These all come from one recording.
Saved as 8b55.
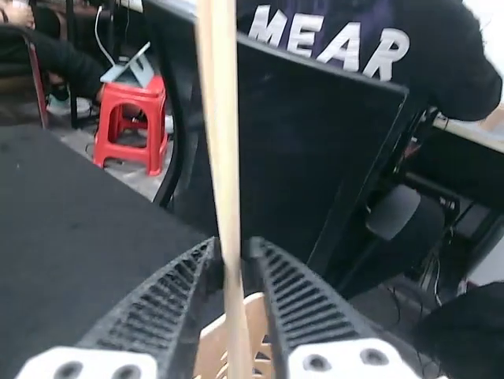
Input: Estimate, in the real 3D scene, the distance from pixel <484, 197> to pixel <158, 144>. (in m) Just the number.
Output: 1.45
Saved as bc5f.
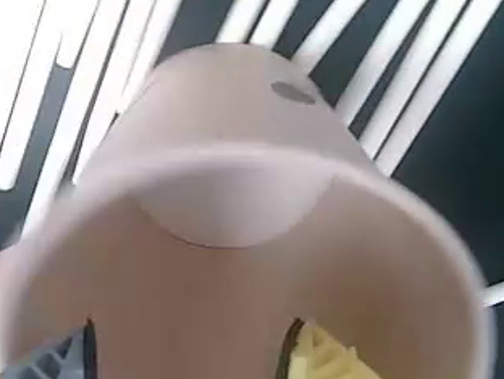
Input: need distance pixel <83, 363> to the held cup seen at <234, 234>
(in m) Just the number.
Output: 0.09
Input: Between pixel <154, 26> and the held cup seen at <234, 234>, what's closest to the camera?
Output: pixel <154, 26>
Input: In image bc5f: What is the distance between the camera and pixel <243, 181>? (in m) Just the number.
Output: 0.20
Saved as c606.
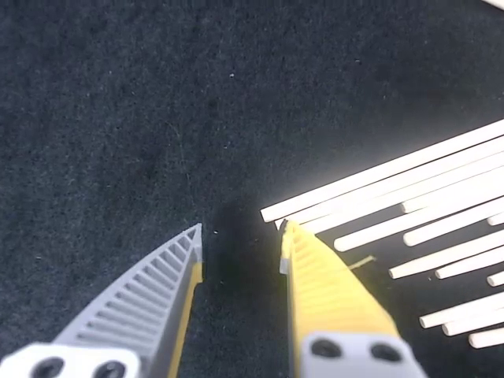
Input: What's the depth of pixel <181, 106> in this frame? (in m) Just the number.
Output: 0.14
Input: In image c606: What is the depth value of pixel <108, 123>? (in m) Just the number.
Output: 0.14
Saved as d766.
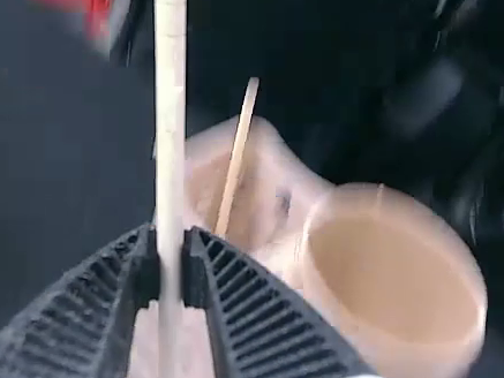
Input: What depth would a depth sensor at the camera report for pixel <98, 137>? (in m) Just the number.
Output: 0.45
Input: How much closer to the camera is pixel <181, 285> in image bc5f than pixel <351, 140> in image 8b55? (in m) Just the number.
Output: 0.32
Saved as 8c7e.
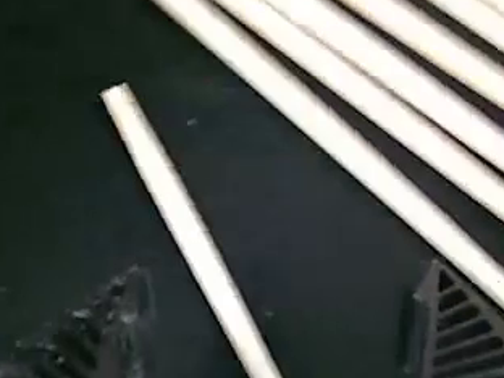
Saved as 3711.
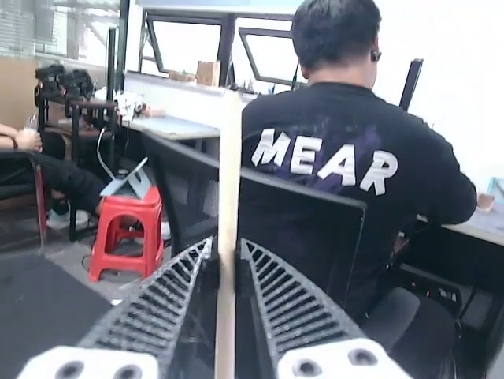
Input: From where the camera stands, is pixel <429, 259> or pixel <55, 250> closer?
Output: pixel <429, 259>
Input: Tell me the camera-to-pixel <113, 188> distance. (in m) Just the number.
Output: 1.90
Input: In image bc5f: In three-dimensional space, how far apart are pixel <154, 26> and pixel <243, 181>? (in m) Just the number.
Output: 0.05
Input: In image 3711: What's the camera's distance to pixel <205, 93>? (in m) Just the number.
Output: 2.48
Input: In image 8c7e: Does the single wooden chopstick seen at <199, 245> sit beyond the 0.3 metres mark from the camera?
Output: No
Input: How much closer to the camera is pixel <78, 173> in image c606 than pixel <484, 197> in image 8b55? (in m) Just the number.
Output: 1.26
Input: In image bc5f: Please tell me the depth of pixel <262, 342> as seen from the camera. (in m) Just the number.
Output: 0.18
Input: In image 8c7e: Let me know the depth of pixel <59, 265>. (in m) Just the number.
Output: 0.17
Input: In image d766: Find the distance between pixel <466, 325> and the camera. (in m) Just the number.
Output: 0.22
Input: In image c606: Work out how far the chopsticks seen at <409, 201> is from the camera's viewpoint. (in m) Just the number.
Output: 0.15
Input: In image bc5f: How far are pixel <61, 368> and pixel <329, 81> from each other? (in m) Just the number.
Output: 0.11
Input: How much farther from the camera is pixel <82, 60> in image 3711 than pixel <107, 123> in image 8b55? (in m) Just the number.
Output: 0.98
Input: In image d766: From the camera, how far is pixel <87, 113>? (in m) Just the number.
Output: 0.47
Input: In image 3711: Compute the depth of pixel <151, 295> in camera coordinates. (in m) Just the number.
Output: 0.10
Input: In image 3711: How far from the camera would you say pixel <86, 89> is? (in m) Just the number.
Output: 2.16
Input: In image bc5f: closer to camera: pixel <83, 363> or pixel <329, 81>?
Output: pixel <83, 363>
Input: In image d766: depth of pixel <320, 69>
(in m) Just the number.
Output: 0.69
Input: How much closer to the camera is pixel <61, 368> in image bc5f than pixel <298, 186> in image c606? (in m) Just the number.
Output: 0.03
